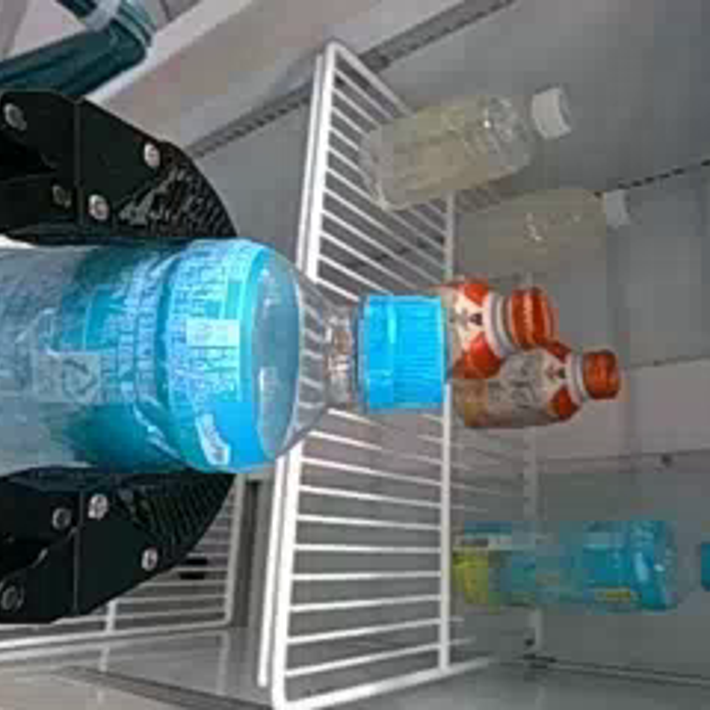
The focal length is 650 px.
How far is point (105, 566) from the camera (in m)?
0.127
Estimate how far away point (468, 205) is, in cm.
61.3
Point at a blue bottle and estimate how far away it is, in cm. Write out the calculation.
Position in the image: (122, 359)
Edge pixels: (174, 249), (174, 468)
Apparent span = 468 − 249 = 219 px
Actual span ≈ 5.5 cm
Depth = focal length × actual span / apparent span = 650 × 5.5 / 219 = 16.3 cm
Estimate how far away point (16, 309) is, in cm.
15.5
